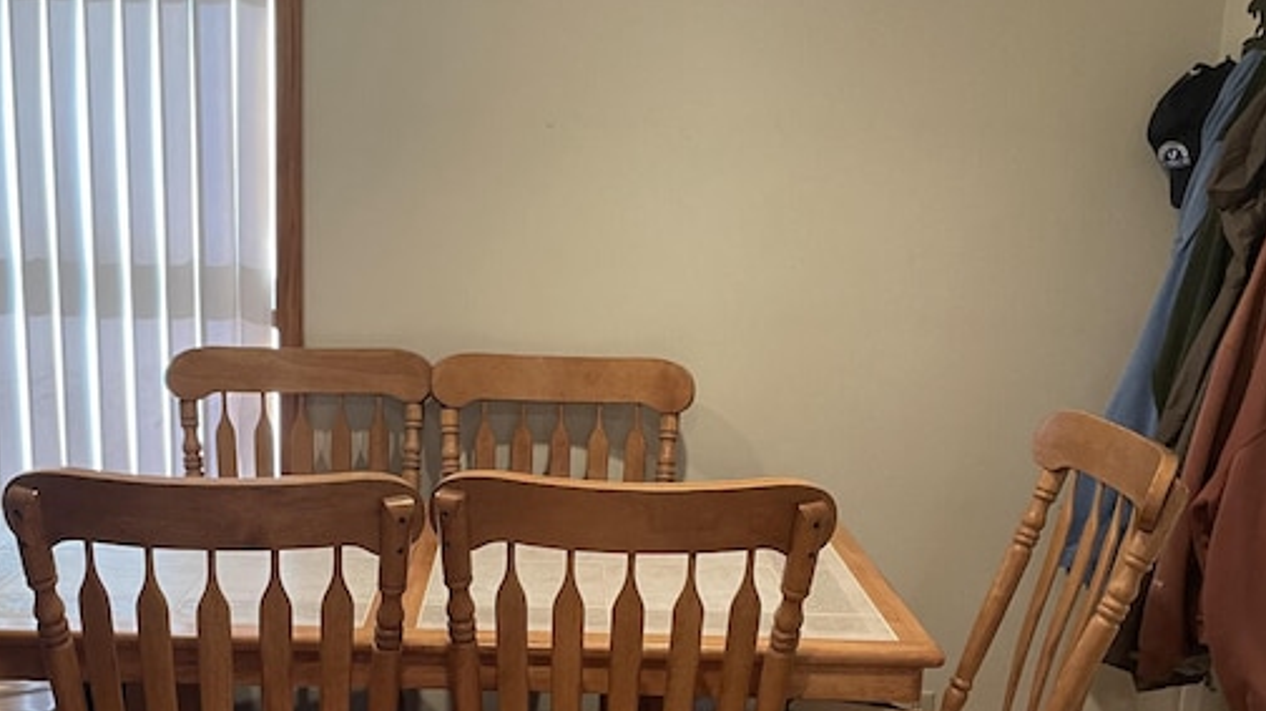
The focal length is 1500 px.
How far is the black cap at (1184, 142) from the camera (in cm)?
289.8
